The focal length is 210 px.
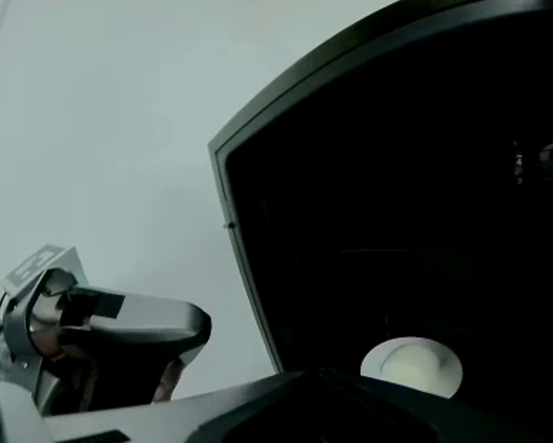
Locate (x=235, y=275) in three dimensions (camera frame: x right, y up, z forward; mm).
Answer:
(-111, -140, 568)

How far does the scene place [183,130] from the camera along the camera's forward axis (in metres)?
0.54

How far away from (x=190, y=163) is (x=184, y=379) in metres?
0.53

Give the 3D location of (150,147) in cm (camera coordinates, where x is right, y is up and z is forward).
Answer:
(-29.6, 17.9, 49.3)

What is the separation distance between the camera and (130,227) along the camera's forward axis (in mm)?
450

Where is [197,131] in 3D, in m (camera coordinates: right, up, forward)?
(-0.206, 0.234, 0.559)

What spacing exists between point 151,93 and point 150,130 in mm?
104

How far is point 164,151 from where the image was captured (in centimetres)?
51.0

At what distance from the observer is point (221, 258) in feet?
1.82

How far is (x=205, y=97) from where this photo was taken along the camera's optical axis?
0.58 metres

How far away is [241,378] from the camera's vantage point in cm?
52.1

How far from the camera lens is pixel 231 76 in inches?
24.72

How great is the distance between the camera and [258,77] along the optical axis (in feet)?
2.23

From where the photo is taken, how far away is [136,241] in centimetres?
45.3

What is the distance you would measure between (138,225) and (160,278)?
12.5 centimetres
